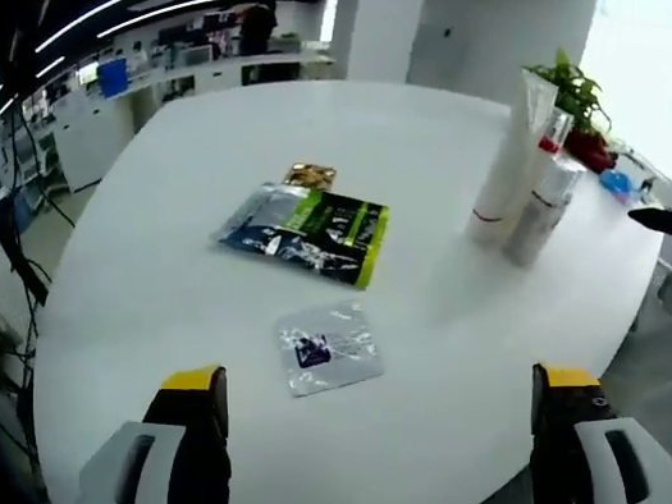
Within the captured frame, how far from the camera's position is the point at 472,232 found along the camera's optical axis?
26.2 cm

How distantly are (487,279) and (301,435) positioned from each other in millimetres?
210

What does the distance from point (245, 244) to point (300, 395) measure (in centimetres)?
14.6

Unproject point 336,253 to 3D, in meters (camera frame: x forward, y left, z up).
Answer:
(0.244, 0.000, -0.002)

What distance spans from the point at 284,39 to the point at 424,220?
3.55 meters

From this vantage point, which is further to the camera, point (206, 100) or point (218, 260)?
point (206, 100)

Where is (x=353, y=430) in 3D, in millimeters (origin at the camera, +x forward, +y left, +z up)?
(140, -8, -109)

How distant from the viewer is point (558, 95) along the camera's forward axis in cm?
56.1

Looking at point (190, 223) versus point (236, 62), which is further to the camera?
point (236, 62)

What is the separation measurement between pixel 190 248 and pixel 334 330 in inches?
6.51

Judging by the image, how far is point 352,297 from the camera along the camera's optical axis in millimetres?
213

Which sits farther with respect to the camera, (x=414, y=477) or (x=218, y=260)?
(x=218, y=260)

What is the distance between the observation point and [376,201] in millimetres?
310

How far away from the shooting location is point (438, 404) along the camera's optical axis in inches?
5.92

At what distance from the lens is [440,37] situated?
7.344 feet

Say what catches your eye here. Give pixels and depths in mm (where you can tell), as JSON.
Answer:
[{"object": "green pouch", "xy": [305, 224], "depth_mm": 268}, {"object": "tall tube", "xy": [504, 157], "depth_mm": 197}, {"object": "white table", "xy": [192, 182], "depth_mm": 330}, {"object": "clear sachet", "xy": [325, 346]}]

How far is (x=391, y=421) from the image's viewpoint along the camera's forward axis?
144 millimetres

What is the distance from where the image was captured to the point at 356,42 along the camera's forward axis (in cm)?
203.0
